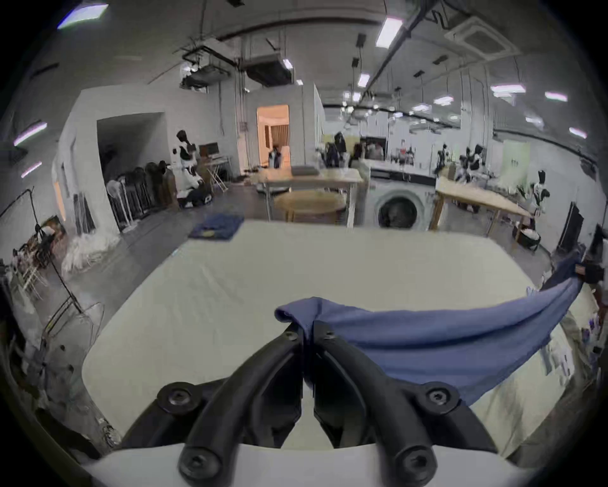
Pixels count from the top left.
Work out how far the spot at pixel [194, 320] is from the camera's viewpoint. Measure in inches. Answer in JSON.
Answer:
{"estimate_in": 17.3}
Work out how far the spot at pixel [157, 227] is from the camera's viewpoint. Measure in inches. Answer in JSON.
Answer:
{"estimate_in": 95.7}
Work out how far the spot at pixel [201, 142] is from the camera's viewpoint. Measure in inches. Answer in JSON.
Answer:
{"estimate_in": 163.1}
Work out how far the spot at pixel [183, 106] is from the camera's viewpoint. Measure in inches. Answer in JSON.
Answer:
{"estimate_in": 122.7}
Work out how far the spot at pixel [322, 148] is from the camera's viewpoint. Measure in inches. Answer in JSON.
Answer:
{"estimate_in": 233.5}
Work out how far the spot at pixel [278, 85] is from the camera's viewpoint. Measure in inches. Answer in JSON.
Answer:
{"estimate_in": 169.8}
